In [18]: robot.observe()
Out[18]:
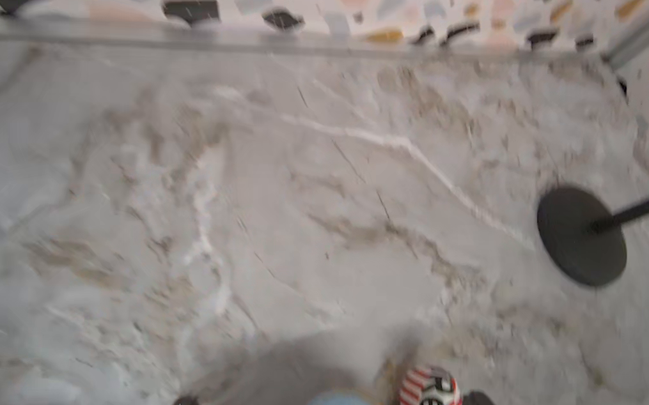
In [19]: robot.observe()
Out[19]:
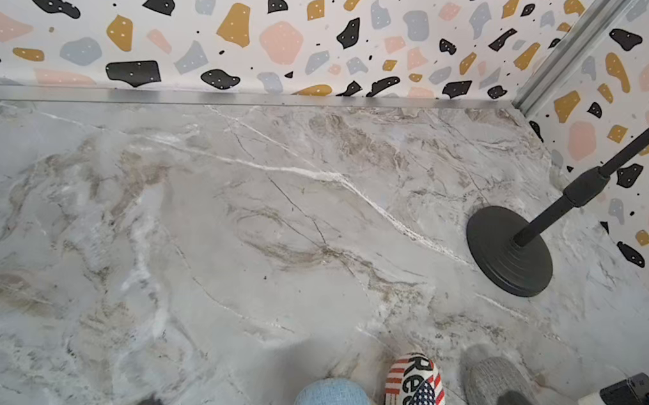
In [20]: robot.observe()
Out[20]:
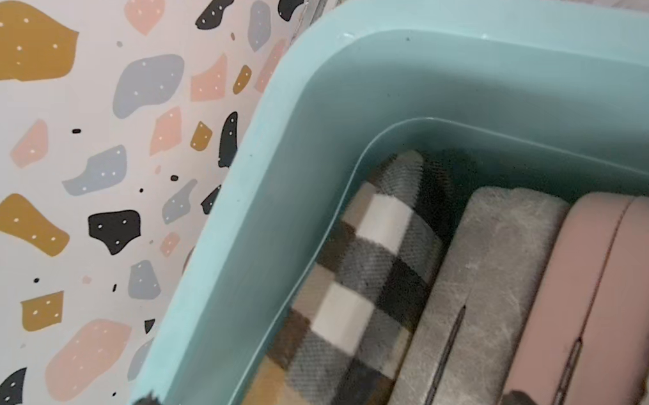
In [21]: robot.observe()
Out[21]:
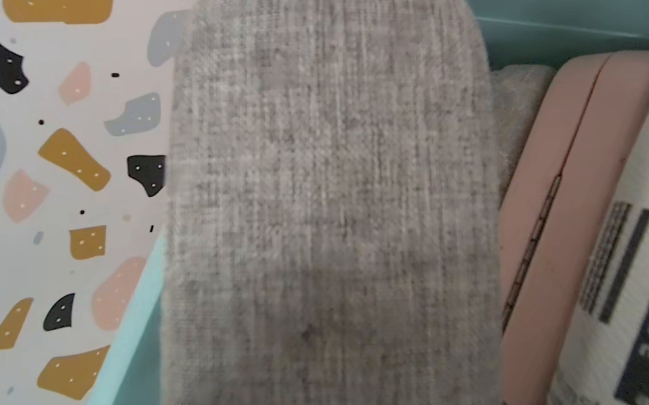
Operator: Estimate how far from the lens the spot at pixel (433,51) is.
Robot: That's 73 millimetres.
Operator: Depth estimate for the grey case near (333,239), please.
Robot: About 70 millimetres from the camera.
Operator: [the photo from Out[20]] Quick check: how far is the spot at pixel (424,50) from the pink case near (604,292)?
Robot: It comes to 77 millimetres.
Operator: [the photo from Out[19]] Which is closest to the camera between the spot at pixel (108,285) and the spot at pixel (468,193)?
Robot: The spot at pixel (108,285), it seems.
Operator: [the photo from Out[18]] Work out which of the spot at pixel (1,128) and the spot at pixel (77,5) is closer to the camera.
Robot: Pretty sure it's the spot at pixel (1,128).
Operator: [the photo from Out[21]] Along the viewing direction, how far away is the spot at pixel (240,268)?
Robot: Close to 70 millimetres.
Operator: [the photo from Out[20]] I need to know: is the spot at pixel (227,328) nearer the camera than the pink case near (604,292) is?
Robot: No.
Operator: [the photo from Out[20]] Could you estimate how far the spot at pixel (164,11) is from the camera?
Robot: Around 286 millimetres.
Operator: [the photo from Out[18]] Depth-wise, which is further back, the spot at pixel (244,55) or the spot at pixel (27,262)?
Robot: The spot at pixel (244,55), by depth.
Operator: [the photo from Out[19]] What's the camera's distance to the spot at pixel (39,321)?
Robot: Depth: 327 millimetres.
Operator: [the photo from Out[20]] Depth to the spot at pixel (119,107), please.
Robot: Around 283 millimetres.
